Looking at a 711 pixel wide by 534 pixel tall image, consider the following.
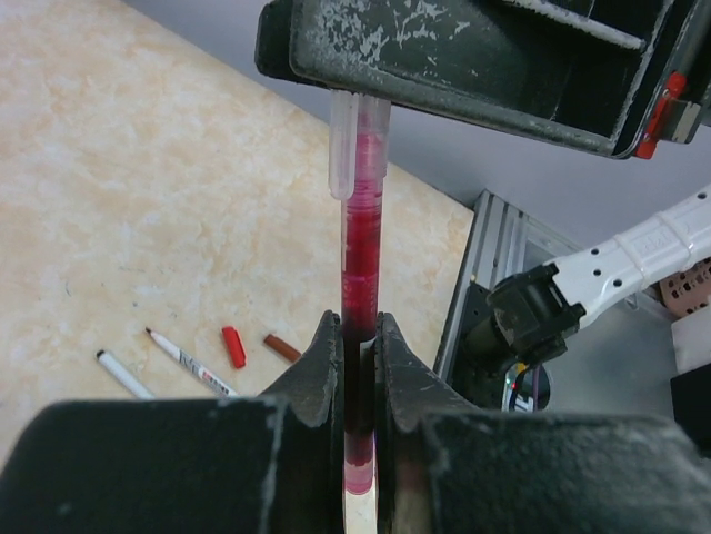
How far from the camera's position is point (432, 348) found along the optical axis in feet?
1.70

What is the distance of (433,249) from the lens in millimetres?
611

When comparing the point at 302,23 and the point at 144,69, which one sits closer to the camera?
the point at 302,23

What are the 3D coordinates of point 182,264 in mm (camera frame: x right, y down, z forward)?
(-185, -4, 449)

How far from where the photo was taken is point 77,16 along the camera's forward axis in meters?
0.59

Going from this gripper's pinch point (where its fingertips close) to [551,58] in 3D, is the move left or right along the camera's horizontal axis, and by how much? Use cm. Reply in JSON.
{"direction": "right", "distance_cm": 4.2}

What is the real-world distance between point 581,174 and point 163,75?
0.62 m

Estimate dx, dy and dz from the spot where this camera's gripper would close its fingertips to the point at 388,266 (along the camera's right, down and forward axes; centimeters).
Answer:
(3.4, -2.1, 41.2)

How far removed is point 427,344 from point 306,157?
307 mm

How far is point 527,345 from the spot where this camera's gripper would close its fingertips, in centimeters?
31.7

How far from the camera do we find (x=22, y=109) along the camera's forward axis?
47.5 centimetres

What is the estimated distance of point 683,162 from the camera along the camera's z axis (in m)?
0.60

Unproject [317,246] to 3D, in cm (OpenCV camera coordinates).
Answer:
(-5.4, -2.6, 53.3)

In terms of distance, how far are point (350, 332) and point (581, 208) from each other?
700mm

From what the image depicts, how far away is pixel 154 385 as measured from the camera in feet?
1.24

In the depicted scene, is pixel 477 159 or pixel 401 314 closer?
pixel 401 314

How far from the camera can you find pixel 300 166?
1.961ft

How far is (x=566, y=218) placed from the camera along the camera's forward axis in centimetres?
72.5

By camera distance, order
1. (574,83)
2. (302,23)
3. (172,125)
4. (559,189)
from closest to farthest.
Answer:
1. (302,23)
2. (574,83)
3. (172,125)
4. (559,189)

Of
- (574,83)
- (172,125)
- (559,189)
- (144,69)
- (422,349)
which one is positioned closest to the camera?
(574,83)

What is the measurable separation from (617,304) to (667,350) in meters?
0.10

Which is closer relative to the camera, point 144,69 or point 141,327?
point 141,327

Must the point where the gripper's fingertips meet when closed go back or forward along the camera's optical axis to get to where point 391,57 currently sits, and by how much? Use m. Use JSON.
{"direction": "back", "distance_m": 0.070}

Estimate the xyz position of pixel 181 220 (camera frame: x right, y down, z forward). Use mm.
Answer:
(-198, -52, 477)

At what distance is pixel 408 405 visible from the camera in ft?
0.24

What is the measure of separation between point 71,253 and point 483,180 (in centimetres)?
58.6

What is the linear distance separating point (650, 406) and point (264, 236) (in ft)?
1.89
